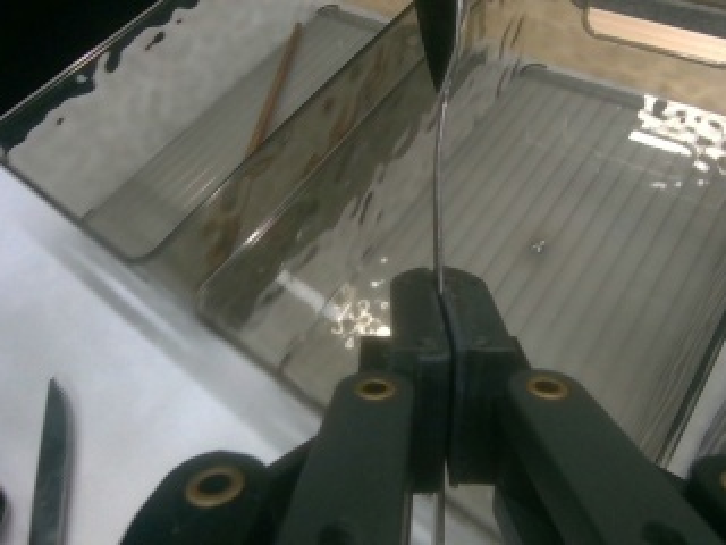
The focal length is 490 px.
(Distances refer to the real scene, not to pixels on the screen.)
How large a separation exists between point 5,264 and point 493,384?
1.154 feet

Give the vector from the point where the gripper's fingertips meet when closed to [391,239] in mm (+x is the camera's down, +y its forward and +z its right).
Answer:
(-25, 158, 1)

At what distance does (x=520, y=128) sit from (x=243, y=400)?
219 mm

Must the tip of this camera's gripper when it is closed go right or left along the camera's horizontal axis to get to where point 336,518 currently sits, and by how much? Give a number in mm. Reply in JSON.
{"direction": "left", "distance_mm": 17}

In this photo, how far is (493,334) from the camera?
80mm

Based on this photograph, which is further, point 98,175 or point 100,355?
point 98,175

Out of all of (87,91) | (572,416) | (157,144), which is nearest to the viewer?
(572,416)

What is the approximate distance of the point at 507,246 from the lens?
0.25m

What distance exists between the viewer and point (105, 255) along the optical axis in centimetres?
31.1

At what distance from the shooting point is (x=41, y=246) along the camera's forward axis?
0.33 m

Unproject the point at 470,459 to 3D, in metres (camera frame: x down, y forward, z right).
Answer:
(0.030, 0.077, 0.017)

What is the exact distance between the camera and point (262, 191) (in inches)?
8.90

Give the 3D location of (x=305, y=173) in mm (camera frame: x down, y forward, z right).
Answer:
(-48, 242, -28)

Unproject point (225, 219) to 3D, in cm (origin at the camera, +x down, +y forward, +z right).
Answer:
(-2.3, 21.7, -5.9)

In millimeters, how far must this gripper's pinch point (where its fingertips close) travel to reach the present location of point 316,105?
149

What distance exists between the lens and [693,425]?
0.19 meters

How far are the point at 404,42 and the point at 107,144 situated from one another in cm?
19.8

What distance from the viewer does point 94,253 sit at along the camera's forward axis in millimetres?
315

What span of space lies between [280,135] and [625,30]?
0.660ft

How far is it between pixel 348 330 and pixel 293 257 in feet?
0.17

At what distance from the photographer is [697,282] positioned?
0.22m

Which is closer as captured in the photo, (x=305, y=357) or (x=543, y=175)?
(x=305, y=357)

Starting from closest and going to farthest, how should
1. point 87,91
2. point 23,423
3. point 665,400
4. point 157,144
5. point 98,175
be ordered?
point 665,400, point 23,423, point 87,91, point 98,175, point 157,144

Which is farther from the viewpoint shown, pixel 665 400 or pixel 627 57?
pixel 627 57

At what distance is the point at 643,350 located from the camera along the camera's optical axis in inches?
8.31

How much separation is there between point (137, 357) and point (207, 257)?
87 mm

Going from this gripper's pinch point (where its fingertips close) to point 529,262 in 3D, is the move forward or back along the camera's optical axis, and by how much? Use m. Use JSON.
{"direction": "forward", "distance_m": 0.133}
